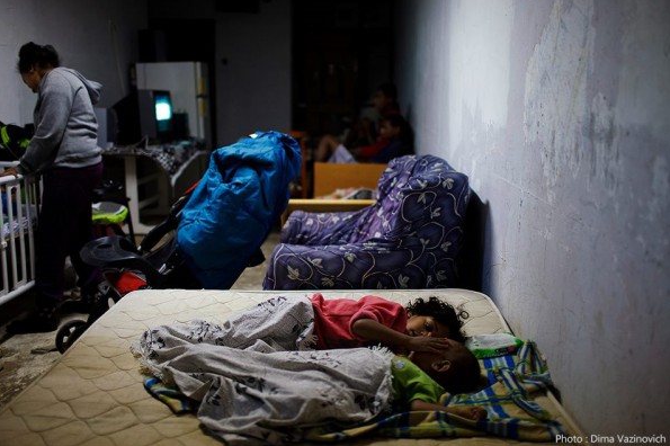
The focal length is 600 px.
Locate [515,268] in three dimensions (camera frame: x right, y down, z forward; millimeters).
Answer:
(652, 165, 2160)

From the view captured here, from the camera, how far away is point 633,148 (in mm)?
1290

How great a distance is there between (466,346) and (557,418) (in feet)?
1.41

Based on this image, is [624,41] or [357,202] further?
[357,202]

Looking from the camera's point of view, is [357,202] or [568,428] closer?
[568,428]

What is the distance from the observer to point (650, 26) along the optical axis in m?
1.22

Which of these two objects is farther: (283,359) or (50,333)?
(50,333)

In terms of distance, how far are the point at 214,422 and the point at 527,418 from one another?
0.81m

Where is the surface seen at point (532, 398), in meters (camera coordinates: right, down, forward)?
(0.56, 0.50, 1.70)

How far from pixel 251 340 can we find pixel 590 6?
1327 mm

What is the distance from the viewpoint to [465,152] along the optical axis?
3089 mm

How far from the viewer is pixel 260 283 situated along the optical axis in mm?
3936

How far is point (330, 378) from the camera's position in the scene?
61.5 inches

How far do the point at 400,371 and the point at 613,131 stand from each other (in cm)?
83

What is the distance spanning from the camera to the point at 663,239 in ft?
3.83

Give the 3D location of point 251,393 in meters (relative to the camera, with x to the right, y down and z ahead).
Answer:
(-0.21, 0.43, 1.52)

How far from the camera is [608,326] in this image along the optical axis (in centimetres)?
141

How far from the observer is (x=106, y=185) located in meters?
4.01

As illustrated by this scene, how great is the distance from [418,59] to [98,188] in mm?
2705

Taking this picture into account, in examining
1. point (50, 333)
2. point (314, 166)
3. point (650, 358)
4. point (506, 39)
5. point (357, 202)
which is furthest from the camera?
point (314, 166)

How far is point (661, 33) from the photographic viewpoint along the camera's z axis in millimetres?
1179

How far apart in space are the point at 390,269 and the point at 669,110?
1.60 meters

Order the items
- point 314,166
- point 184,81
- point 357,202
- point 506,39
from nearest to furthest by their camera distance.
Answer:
point 506,39
point 357,202
point 314,166
point 184,81
